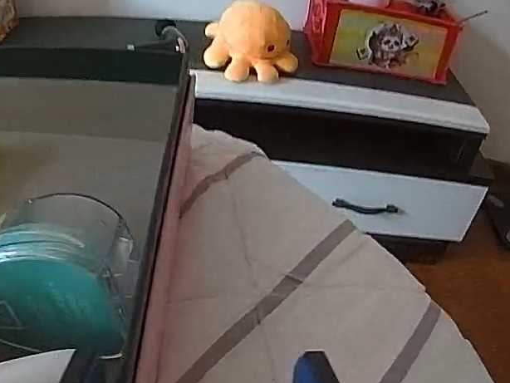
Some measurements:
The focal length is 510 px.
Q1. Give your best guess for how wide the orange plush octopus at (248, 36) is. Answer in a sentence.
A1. The width across the orange plush octopus at (248, 36) works out to 0.158 m.

